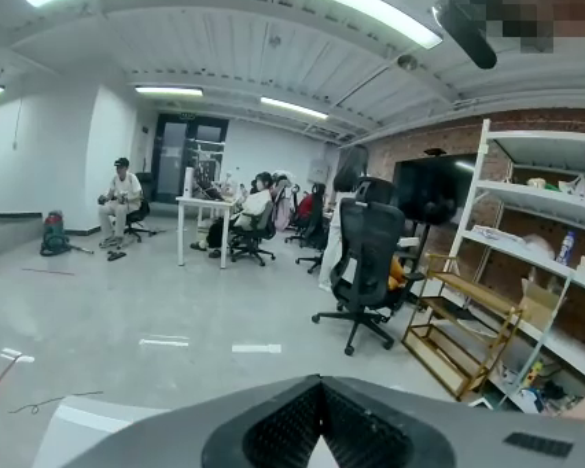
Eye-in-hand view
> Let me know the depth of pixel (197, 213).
approximately 541 centimeters
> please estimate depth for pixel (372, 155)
approximately 401 centimeters
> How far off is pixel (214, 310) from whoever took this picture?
approximately 152 centimeters
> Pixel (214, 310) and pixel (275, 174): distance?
approximately 186 centimeters
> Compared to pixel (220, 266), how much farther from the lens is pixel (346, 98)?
approximately 98 centimeters
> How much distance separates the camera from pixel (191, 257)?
approximately 260 centimeters
